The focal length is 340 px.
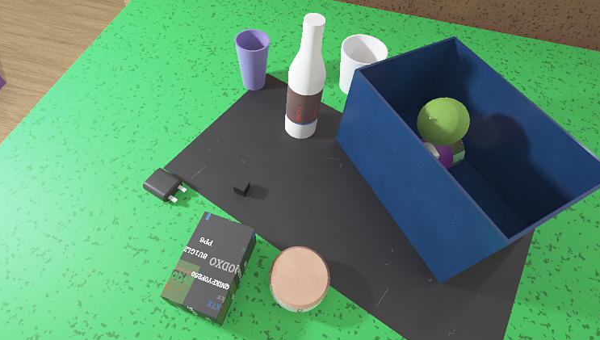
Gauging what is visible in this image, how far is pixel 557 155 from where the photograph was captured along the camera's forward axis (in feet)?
1.601

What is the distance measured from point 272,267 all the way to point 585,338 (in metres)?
0.450

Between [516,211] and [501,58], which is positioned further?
[501,58]

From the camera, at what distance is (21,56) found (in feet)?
5.674

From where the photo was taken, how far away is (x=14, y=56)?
1726mm

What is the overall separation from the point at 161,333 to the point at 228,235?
15.4 cm

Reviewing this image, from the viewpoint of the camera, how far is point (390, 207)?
561 mm

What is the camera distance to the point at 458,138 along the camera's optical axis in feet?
1.621

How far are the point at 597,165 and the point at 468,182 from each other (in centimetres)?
18.7

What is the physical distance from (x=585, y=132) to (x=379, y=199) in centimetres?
48.2

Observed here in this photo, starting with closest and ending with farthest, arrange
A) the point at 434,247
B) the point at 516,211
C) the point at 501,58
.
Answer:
the point at 434,247
the point at 516,211
the point at 501,58

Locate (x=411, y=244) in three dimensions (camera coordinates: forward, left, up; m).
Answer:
(0.544, -0.176, -0.118)

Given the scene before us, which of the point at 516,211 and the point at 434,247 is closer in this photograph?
the point at 434,247

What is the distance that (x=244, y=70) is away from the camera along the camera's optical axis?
64.9cm

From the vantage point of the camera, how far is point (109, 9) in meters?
2.001

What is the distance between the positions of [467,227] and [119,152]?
0.561 m

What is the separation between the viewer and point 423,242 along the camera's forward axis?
513mm

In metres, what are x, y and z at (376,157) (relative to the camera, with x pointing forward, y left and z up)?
(0.539, -0.121, 0.020)

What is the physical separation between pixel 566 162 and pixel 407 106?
0.907ft

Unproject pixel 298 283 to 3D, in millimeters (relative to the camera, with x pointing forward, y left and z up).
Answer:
(462, 3, -154)

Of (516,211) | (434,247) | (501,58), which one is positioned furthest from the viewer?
(501,58)

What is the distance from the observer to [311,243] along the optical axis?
0.530 m
